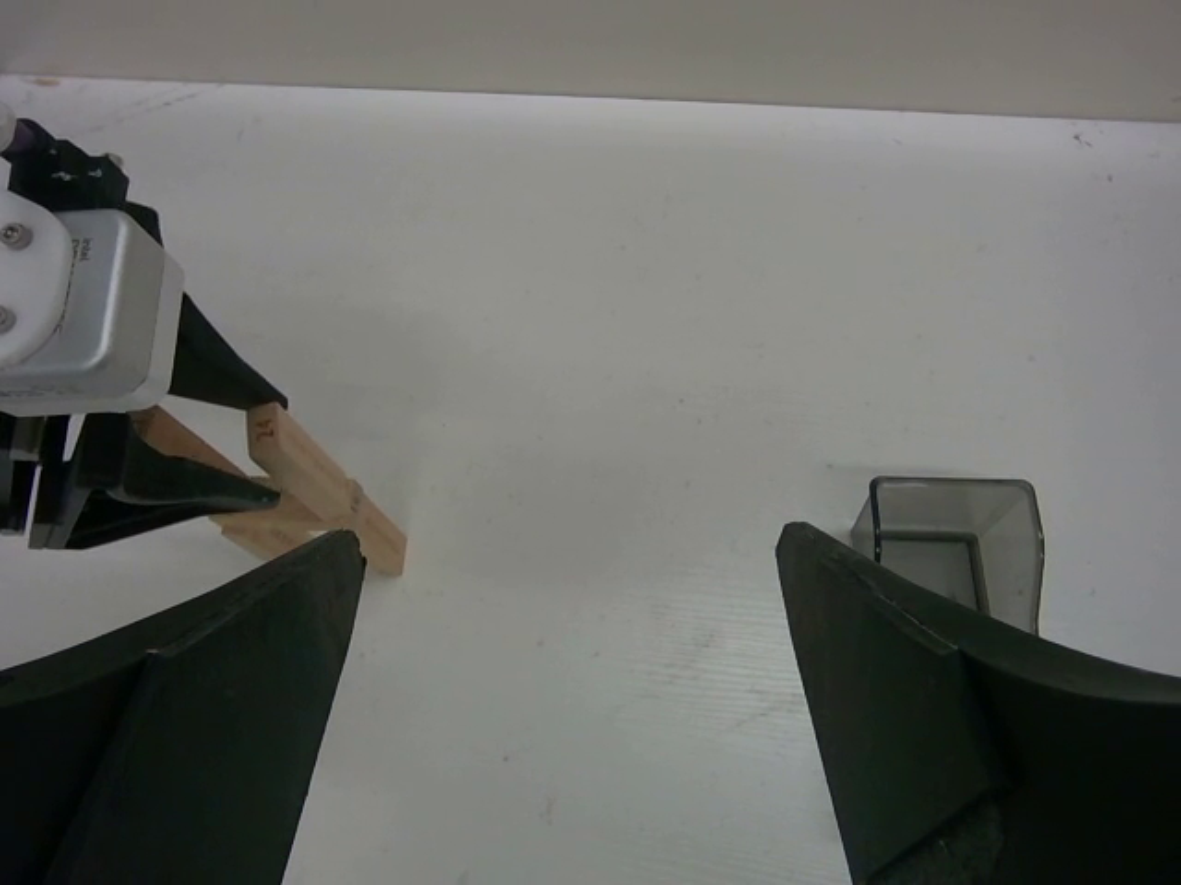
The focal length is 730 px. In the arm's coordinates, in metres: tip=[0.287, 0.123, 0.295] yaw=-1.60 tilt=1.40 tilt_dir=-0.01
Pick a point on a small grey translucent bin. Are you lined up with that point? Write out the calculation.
Small grey translucent bin: at (966, 539)
Where the gripper would land if lowered vertically: (640, 741)
Offset right in the picture: about 0.190 m
Offset up in the picture: about 0.104 m
Picture right, in the arm's axes = (cos(yaw), sin(yaw)) = (cos(-1.60), sin(-1.60)) = (-0.029, -1.000)
Picture up, in the arm's axes = (-sin(yaw), cos(yaw)) = (1.000, -0.029)
Move = offset right * picture right + offset up * picture up = 0.190 * (-0.029, -1.000) + 0.104 * (1.000, -0.029) = (0.098, -0.193) m
Goal = tip + move = (0.287, 0.123) + (0.098, -0.193) = (0.385, -0.070) m
Distance to move = sqrt(0.098^2 + (-0.193)^2) = 0.216 m
Lined up (within 0.02 m)? 0.216 >= 0.02, so no
